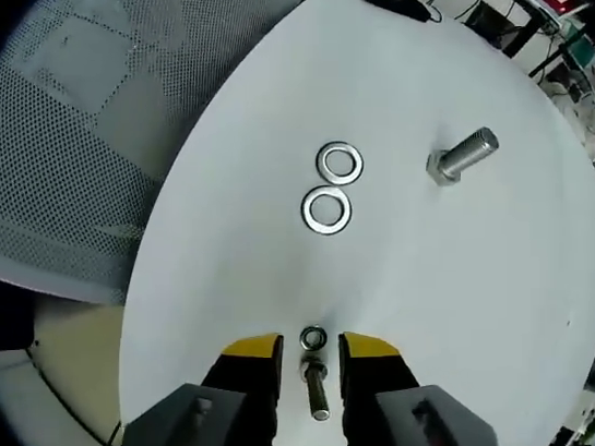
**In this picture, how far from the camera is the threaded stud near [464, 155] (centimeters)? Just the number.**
13

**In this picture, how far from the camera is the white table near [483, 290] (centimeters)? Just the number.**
15

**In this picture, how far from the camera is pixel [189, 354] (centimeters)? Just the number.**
15

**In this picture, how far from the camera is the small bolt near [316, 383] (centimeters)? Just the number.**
12

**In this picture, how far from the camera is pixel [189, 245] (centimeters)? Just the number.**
16

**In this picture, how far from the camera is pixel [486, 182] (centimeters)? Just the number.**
17

